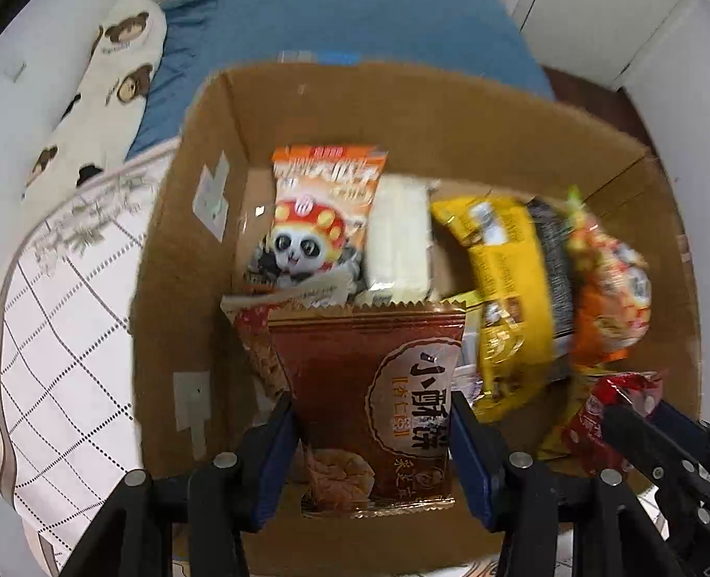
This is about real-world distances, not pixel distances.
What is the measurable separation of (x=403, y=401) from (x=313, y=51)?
2.984ft

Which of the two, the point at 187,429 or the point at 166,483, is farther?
the point at 187,429

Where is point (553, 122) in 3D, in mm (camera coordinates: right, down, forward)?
(139, -124, 179)

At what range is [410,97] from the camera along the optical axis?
7.31 inches

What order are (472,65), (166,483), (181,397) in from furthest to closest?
1. (472,65)
2. (181,397)
3. (166,483)

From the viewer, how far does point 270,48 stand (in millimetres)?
705

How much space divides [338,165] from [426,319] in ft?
0.589

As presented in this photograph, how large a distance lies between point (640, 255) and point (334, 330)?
9.72 inches

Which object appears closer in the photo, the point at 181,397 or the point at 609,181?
the point at 181,397

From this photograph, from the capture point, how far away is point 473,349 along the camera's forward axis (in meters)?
0.199

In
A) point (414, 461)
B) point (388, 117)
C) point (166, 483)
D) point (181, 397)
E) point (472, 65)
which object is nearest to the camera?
point (166, 483)

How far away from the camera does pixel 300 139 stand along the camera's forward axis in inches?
9.18

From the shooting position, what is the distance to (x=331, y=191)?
9.04 inches

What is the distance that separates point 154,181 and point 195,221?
15.9 cm

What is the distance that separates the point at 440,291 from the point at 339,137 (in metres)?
0.139

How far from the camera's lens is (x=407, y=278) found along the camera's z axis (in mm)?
211

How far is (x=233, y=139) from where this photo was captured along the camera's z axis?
0.689ft

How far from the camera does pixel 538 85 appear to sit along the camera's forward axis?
64.8 centimetres

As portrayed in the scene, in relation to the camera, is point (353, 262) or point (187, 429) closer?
point (187, 429)

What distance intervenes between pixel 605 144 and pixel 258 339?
29.2 cm

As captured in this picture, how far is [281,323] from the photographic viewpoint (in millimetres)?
96

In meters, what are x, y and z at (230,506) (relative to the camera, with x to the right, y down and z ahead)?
(-0.031, 0.051, 0.061)

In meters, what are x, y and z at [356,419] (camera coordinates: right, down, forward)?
(0.000, 0.044, 0.102)
